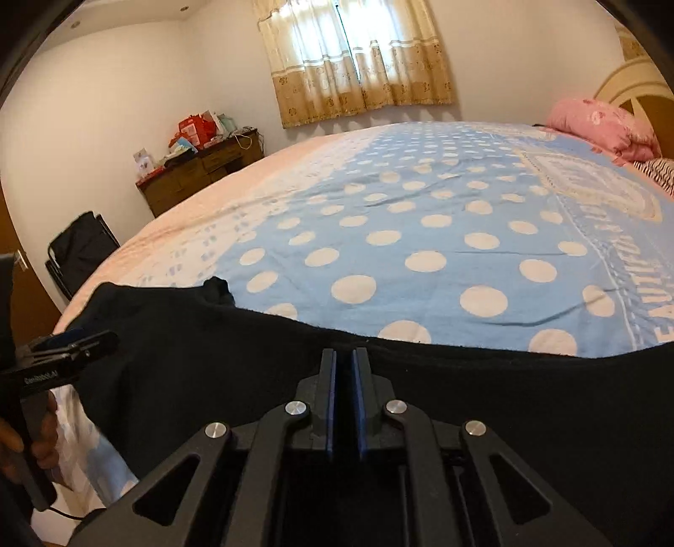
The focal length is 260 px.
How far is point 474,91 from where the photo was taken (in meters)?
1.35

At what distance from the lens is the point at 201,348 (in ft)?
0.47

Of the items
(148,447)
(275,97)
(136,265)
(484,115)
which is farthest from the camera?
(275,97)

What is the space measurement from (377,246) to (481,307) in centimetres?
10.7

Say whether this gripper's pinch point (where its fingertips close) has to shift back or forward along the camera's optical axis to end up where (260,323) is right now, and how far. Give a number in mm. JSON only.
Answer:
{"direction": "forward", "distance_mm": 23}

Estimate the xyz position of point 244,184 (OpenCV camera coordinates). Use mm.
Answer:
(-242, -271, 597)

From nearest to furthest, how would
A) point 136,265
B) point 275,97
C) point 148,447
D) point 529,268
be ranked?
point 148,447
point 529,268
point 136,265
point 275,97

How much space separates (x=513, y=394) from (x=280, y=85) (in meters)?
2.59

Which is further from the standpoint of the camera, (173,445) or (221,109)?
(221,109)

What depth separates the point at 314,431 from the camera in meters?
0.07

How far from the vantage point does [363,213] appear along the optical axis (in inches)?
11.12

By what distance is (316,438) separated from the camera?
0.207 feet

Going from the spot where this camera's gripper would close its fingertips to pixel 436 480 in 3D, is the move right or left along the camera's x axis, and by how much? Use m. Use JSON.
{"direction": "right", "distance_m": 0.021}

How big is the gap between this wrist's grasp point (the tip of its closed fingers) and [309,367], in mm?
17

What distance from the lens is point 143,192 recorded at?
5.391 feet

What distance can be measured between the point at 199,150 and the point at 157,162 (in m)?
0.41

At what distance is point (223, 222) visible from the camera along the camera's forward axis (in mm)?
389

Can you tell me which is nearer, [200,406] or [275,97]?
[200,406]

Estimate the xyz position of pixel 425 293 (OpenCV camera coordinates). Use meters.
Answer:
(0.057, 0.002, 0.163)

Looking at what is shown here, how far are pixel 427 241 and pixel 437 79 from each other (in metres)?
2.06

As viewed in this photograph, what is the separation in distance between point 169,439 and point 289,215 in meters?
0.29

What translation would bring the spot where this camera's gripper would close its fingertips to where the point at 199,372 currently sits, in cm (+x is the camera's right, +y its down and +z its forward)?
(-8.3, 1.2, 0.2)

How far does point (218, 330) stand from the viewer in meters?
0.15

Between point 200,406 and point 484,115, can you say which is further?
point 484,115

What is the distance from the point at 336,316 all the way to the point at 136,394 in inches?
5.84

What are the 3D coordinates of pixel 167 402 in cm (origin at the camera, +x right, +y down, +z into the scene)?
(-10.2, 6.7, 11.8)

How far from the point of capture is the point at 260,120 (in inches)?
81.66
